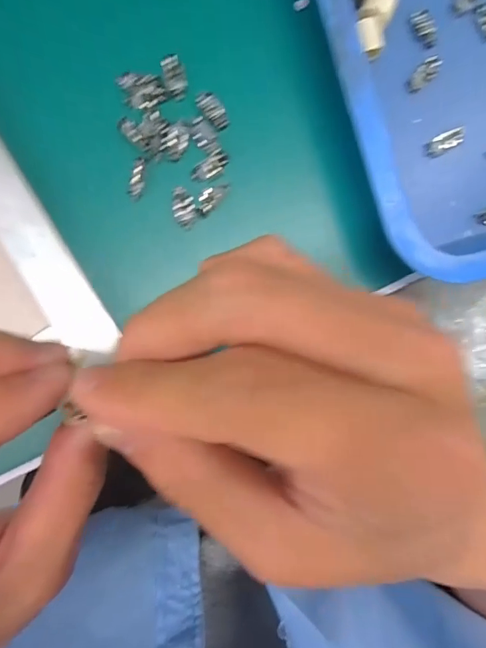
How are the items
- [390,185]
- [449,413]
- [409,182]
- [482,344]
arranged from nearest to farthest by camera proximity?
[449,413]
[390,185]
[409,182]
[482,344]

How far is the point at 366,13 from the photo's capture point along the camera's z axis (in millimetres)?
273

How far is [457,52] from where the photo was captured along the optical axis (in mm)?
291

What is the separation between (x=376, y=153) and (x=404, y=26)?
0.10m

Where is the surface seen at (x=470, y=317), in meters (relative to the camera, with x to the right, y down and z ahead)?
(0.382, -0.011, 0.726)

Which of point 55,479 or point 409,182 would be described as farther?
point 409,182

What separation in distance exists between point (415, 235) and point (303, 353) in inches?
7.64

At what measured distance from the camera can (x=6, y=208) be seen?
247 millimetres

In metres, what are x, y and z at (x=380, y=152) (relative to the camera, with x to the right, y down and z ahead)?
(0.080, -0.100, 0.252)

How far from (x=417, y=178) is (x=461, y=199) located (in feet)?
0.12

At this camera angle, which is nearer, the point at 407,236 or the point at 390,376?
the point at 390,376

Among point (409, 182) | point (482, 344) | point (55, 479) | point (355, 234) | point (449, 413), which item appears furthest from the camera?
point (482, 344)

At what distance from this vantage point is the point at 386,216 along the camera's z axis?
25.5 cm

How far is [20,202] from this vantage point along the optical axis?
249mm

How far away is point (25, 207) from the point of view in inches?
9.85

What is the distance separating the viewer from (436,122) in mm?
294

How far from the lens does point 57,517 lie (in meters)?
0.12

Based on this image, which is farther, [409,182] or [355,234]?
[355,234]

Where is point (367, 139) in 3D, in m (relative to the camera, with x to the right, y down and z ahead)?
(0.073, -0.108, 0.252)

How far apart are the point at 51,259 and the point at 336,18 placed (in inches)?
8.56

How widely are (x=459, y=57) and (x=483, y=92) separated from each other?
0.094ft

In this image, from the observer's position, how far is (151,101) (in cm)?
27.1

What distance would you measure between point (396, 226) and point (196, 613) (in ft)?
0.84
